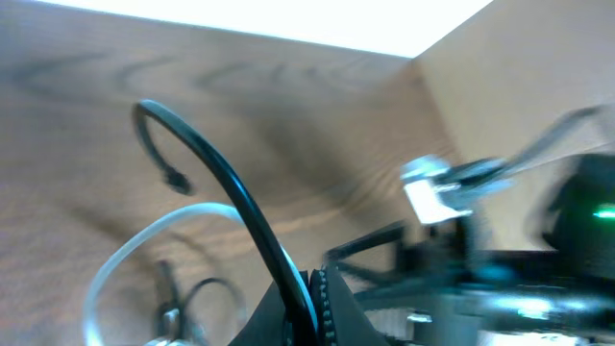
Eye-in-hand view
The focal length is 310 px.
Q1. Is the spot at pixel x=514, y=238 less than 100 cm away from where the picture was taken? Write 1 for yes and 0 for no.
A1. 1

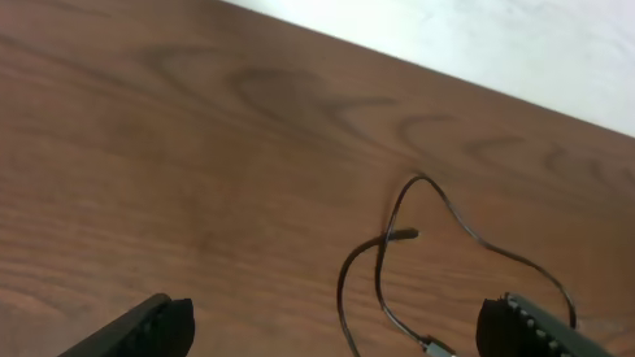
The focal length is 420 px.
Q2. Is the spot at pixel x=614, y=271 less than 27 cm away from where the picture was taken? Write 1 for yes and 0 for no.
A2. 0

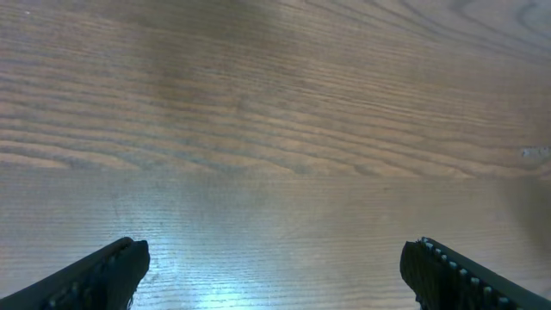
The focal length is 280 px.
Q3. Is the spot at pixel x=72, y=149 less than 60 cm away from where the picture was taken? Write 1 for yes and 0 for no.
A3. 1

